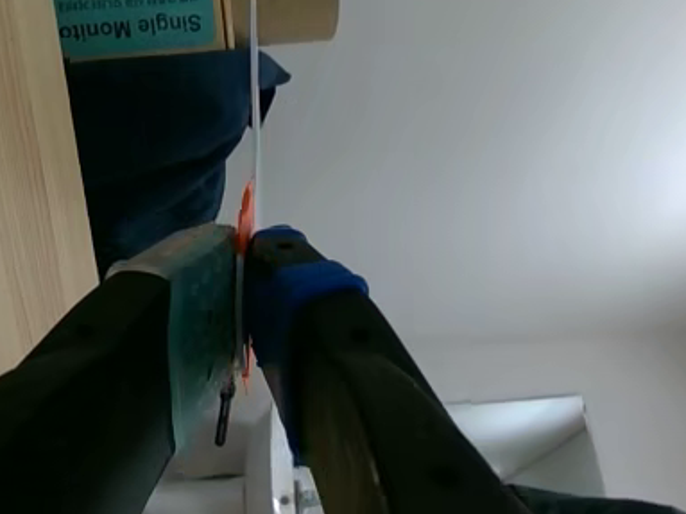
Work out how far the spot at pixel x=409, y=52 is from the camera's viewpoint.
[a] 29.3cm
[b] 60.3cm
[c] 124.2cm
c
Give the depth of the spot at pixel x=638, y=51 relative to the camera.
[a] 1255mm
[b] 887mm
a
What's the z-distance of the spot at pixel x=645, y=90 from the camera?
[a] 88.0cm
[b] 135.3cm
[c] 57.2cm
b
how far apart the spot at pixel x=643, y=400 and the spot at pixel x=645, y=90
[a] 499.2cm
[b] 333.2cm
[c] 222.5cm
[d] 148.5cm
d
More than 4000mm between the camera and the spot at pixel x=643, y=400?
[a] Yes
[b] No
b
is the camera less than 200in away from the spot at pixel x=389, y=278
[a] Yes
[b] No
a
